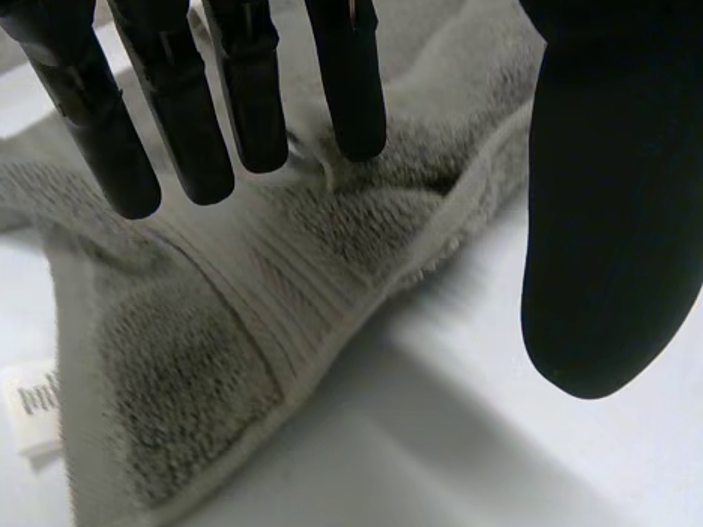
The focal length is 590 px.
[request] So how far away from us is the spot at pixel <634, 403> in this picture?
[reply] Around 23.6 centimeters.
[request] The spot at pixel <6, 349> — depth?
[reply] Around 31.7 centimeters.
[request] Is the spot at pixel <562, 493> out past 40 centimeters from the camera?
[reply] No.
